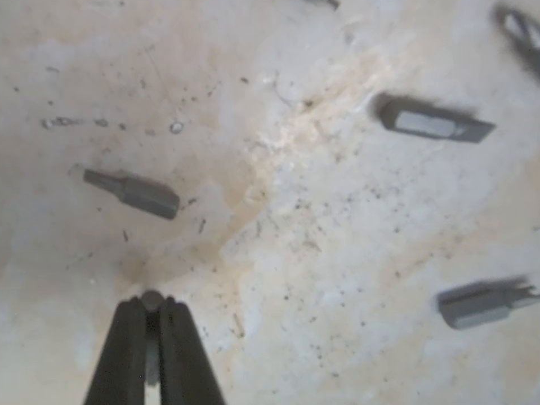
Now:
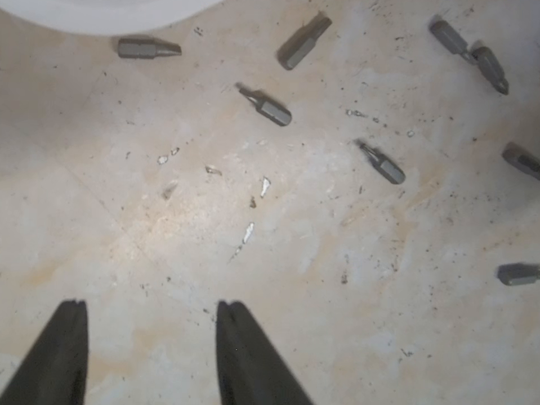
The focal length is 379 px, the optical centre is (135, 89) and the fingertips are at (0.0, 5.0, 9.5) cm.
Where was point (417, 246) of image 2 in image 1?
[265, 295]
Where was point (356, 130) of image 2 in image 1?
[74, 148]
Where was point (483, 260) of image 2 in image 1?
[401, 292]
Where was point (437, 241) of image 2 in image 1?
[300, 280]
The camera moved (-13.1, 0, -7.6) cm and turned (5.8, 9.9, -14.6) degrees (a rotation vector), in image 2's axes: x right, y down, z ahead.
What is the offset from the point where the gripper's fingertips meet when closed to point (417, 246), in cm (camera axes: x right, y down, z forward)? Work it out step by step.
In image 1: (265, 295)
Lens distortion: small
Corrected for the turn = (265, 295) rotated by (-5.8, -9.9, 14.6) degrees = (140, 359)
Shift in x = 140 − 417 = -277 px
Pixels from centre = 140 − 135 = 5 px
Depth = (focal length × move right − pixels from centre × move ahead) ÷ shift = (379 × (-13.1) − 5 × (-7.6)) ÷ (-277) = (-4964.9 − (-38)) ÷ (-277) = -4926.9 ÷ (-277) = 17.8 cm
Right of the camera ≈ 13.2 cm
Down from the camera ≈ 6.9 cm
Offset = (right, down, depth) − fingertips = (13.2, 6.9, 17.8) − (0.0, 5.0, 9.5) = (13.2, 1.9, 8.3) cm
Between the fingers? no
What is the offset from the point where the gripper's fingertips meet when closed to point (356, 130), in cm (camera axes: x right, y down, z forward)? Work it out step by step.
In image 1: (74, 148)
Lens distortion: small
Corrected for the turn = (74, 148) rotated by (-5.8, -9.9, 14.6) degrees = (-16, 164)
Shift in x = -16 − 356 = -372 px
Pixels from centre = -16 − 135 = -151 px
Depth = (focal length × move right − pixels from centre × move ahead) ÷ shift = (379 × (-13.1) − (-151) × (-7.6)) ÷ (-372) = (-4964.9 − 1147.6) ÷ (-372) = -6112.5 ÷ (-372) = 16.4 cm
Right of the camera = (x − centre x) × depth ÷ focal length = (356 − 135) × 16.4 ÷ 379 = 9.6 cm
Down from the camera = (y − centre y) × depth ÷ focal length = (130 − 89) × 16.4 ÷ 379 = 1.8 cm
Offset = (right, down, depth) − fingertips = (9.6, 1.8, 16.4) − (0.0, 5.0, 9.5) = (9.6, -3.2, 6.9) cm
Between the fingers? no
